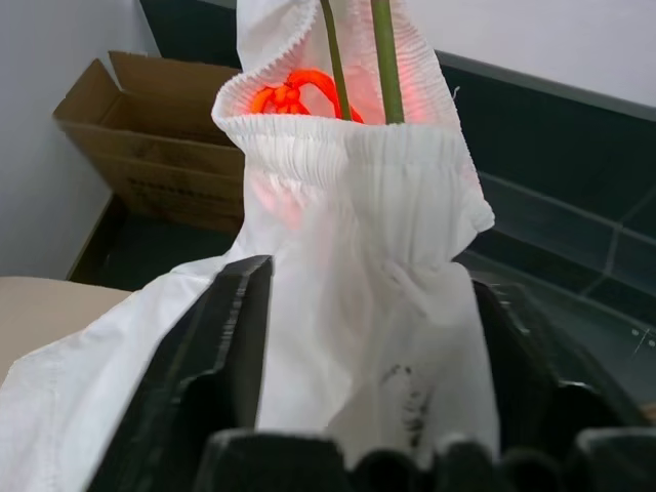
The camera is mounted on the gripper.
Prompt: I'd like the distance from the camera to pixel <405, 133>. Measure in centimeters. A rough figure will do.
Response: 8 cm

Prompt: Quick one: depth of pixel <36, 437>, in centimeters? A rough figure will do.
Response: 26 cm

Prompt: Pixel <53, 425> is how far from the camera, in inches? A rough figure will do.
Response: 10 in

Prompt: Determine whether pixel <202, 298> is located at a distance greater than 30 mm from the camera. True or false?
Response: true

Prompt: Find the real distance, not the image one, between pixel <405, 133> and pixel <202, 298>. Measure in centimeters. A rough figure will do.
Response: 5 cm

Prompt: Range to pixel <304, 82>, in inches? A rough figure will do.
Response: 6 in

